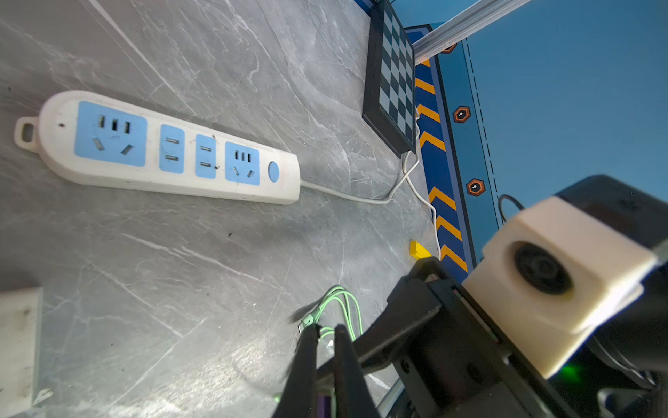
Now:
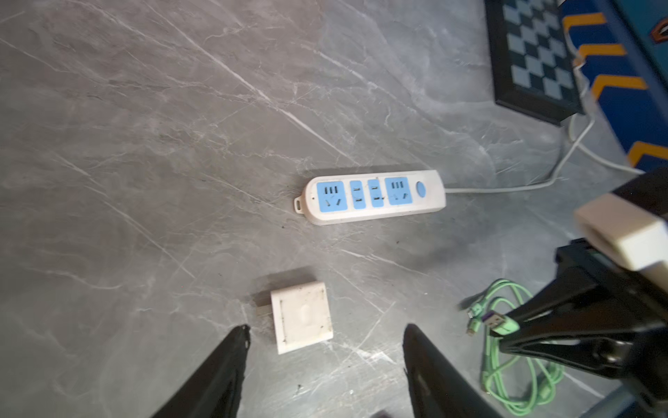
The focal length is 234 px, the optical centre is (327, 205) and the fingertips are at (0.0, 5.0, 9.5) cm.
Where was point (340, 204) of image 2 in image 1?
[129, 154]
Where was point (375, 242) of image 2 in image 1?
[195, 230]
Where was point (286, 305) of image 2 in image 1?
out of view
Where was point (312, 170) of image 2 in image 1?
[92, 85]
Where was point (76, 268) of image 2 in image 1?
out of view
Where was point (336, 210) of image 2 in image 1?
[117, 162]
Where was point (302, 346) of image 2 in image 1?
out of view
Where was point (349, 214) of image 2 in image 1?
[146, 175]
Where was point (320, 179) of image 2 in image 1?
[93, 97]
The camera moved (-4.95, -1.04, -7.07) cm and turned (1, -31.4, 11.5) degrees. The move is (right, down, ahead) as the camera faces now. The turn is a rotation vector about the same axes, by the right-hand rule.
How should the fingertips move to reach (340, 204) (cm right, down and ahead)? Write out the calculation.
Match in image 1: (129, 154)
Lens distortion: small
Corrected for the turn = (129, 154) rotated by (-1, 31.4, -11.5) degrees = (286, 190)
Parallax in x = 286 − 340 = -54 px
Pixels from centre = 286 − 327 = -41 px
Depth = (focal length × move right − pixels from centre × move ahead) / parallax = (234 × (-4.95) − (-41) × (-7.07)) / (-54) = (-1158.3 − 289.87) / (-54) = -1448.17 / (-54) = 26.8 cm
Right of the camera = (x − centre x) × depth / focal length = (340 − 327) × 26.8 / 234 = 1.5 cm
Down from the camera = (y − centre y) × depth / focal length = (204 − 205) × 26.8 / 234 = -0.1 cm
From the fingertips = (right, down, depth) − fingertips = (1.5, -0.1, 26.8) − (0.0, 5.0, 9.5) = (1.5, -5.1, 17.3) cm
Between the fingers? no
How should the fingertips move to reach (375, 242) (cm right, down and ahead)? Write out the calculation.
Match in image 1: (195, 230)
Lens distortion: small
Corrected for the turn = (195, 230) rotated by (-1, 31.4, -11.5) degrees = (341, 241)
Parallax in x = 341 − 375 = -34 px
Pixels from centre = 341 − 327 = 14 px
Depth = (focal length × move right − pixels from centre × move ahead) / parallax = (234 × (-4.95) − 14 × (-7.07)) / (-34) = (-1158.3 − (-98.98)) / (-34) = -1059.32 / (-34) = 31.2 cm
Right of the camera ≈ 6.5 cm
Down from the camera ≈ 4.6 cm
From the fingertips = (right, down, depth) − fingertips = (6.5, 4.6, 31.2) − (0.0, 5.0, 9.5) = (6.5, -0.4, 21.7) cm
Between the fingers? no
